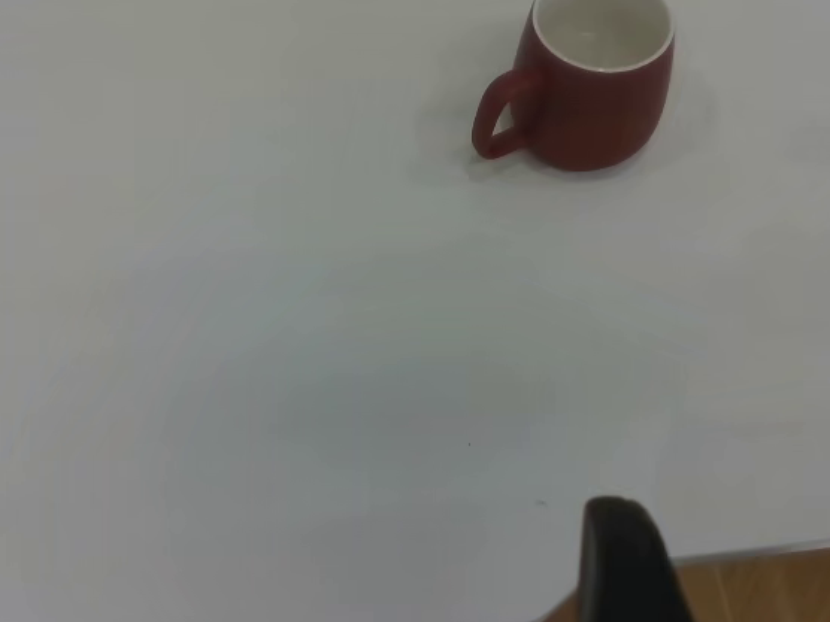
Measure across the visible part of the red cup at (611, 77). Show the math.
True size ~ 8.6 cm
Edges: (515, 64), (667, 86)
Apparent size = sqrt((667 - 515)**2 + (86 - 64)**2) = 154 px
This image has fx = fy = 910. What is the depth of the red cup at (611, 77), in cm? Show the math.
Depth = focal length * true size / apparent size = 910 * 8.6 / 154 = 50.8 cm
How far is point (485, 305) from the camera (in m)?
0.521
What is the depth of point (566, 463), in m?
0.481
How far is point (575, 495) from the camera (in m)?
0.473
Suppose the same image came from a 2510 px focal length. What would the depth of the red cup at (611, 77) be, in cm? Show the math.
Depth = focal length * true size / apparent size = 2510 * 8.6 / 154 = 140.2 cm
